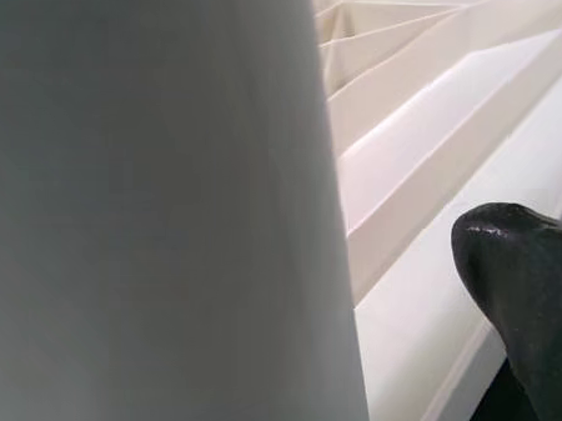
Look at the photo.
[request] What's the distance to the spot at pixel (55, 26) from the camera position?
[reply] Roughly 0.05 m from the viewpoint.
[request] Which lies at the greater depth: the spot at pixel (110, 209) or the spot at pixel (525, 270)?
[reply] The spot at pixel (525, 270) sits farther back.
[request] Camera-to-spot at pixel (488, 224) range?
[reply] Roughly 0.09 m from the viewpoint.
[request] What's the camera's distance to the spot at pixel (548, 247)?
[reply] Estimated at 0.08 m.
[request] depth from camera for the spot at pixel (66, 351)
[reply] The camera is 0.06 m from the spot at pixel (66, 351).
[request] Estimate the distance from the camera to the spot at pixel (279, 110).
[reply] Estimated at 0.07 m.
